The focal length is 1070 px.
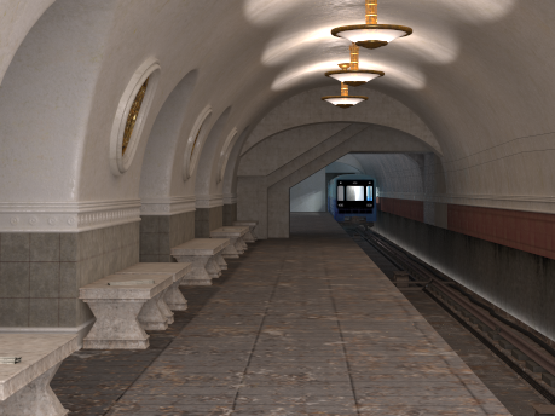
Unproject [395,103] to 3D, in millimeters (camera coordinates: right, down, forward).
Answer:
(3039, -2684, 27373)

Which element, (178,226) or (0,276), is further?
(178,226)

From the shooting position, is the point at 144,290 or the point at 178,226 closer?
the point at 144,290

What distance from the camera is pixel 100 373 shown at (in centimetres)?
792

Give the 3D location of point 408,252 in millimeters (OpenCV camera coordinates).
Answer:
(4818, 1605, 39866)

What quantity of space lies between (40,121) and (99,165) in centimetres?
101

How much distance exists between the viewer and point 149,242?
1500cm

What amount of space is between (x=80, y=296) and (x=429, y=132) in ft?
63.3

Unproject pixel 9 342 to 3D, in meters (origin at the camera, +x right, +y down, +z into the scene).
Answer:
(-1.45, 0.72, 5.86)

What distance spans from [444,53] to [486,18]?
3920mm

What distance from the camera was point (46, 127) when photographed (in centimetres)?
894

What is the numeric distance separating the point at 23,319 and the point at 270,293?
5317 millimetres

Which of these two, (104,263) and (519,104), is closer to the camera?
(104,263)

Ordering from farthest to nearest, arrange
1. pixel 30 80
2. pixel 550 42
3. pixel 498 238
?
pixel 498 238 → pixel 550 42 → pixel 30 80

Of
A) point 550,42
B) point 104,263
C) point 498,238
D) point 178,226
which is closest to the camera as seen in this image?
point 104,263

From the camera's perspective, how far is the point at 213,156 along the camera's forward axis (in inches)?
823

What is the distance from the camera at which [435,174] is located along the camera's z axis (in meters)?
30.7

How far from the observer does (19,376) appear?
500 centimetres

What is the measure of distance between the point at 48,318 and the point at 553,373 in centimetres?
696

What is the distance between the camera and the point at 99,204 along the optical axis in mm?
9874

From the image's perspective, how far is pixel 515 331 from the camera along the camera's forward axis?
1802cm

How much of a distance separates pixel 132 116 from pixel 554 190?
7669 mm

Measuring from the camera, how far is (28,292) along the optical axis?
9012 millimetres
